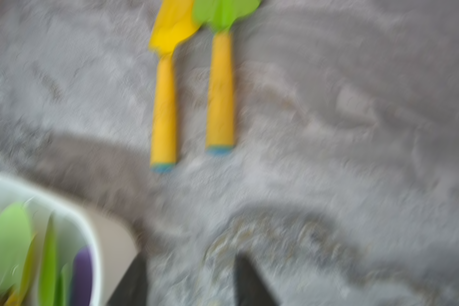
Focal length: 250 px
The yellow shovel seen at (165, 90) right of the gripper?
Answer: no
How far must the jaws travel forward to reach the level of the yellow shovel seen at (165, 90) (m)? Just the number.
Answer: 0.171
